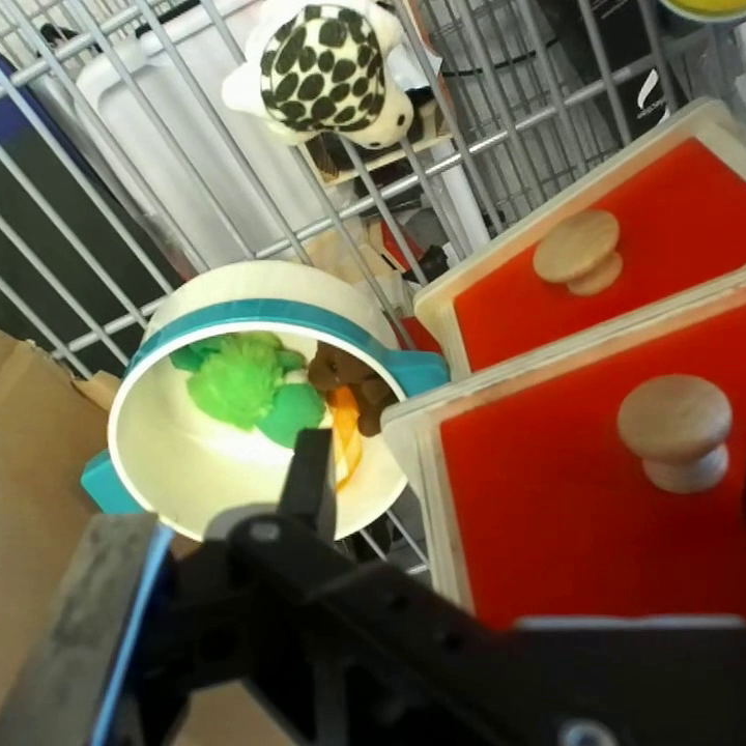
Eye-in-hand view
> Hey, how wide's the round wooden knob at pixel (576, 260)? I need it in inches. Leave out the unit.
1.2
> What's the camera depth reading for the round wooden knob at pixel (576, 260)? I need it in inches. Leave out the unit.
10.5
